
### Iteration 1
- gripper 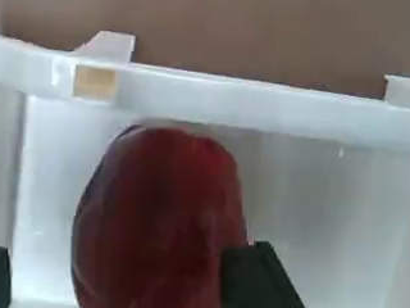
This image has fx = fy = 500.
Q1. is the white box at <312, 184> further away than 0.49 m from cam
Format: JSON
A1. {"answer": false}

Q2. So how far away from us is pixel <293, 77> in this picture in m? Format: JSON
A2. {"answer_m": 0.237}

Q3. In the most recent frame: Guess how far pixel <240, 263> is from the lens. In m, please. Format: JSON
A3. {"answer_m": 0.130}


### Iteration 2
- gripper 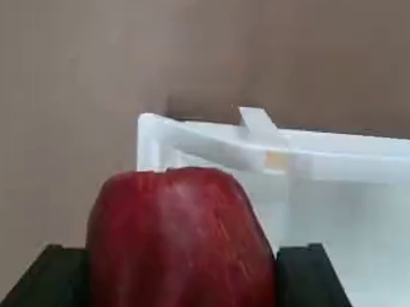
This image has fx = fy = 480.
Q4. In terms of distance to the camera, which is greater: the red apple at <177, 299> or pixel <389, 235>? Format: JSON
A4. {"answer": "pixel <389, 235>"}

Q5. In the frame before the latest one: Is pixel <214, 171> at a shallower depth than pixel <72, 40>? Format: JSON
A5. {"answer": true}


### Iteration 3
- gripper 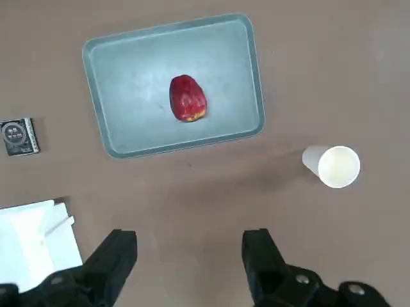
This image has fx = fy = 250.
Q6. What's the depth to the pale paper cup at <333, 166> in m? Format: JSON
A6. {"answer_m": 0.448}

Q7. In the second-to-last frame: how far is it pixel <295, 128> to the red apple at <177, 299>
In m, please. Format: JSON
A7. {"answer_m": 0.204}

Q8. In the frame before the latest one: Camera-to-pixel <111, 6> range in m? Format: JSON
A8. {"answer_m": 0.287}

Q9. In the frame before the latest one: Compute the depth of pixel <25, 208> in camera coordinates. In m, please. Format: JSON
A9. {"answer_m": 0.319}

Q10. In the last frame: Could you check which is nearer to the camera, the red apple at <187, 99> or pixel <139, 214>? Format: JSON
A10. {"answer": "red apple at <187, 99>"}

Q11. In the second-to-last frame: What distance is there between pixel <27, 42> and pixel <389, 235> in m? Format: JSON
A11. {"answer_m": 0.268}

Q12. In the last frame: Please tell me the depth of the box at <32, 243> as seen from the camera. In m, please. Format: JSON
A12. {"answer_m": 0.562}

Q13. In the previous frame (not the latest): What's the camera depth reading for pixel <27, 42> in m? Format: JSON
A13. {"answer_m": 0.292}

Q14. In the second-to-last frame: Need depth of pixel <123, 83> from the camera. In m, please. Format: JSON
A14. {"answer_m": 0.299}

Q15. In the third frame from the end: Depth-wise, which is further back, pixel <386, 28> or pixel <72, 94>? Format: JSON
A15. {"answer": "pixel <386, 28>"}

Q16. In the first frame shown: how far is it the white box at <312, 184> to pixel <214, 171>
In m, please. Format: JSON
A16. {"answer_m": 0.083}

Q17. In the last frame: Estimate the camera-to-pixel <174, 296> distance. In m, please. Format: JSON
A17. {"answer_m": 0.605}

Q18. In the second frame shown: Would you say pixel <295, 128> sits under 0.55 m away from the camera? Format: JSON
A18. {"answer": true}

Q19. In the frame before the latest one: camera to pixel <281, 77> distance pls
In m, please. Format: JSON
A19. {"answer_m": 0.299}

